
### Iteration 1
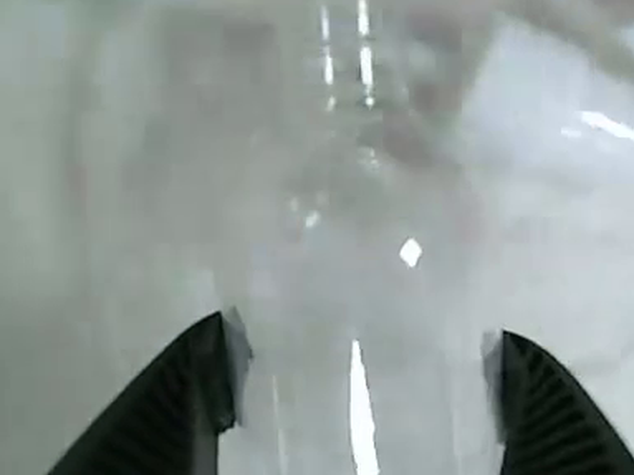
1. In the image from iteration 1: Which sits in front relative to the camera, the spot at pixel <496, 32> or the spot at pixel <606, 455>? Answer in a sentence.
The spot at pixel <606, 455> sits closer.

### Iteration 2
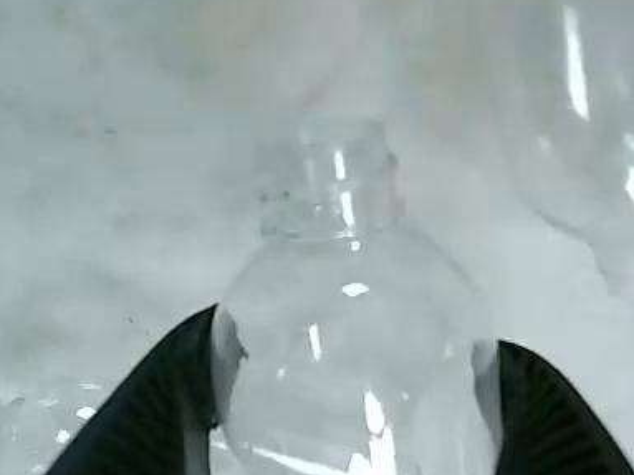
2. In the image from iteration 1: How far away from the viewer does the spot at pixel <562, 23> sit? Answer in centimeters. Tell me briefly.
Maybe 13.9 centimeters.
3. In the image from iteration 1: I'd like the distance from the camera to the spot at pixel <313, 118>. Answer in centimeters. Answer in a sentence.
It's about 14.7 centimeters away.
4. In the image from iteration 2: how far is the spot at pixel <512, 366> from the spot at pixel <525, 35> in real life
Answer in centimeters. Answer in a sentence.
That's roughly 6.9 centimeters.
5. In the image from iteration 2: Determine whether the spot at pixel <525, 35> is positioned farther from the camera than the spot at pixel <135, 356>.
No
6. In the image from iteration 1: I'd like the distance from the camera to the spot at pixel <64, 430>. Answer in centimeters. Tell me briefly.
Around 16.1 centimeters.
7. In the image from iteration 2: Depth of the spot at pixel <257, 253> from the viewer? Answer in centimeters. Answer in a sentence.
It's 16.8 centimeters away.
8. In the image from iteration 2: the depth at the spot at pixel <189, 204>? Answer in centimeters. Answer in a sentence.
The camera is 16.5 centimeters from the spot at pixel <189, 204>.
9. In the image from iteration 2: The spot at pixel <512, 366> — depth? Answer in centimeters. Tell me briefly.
Maybe 11.5 centimeters.
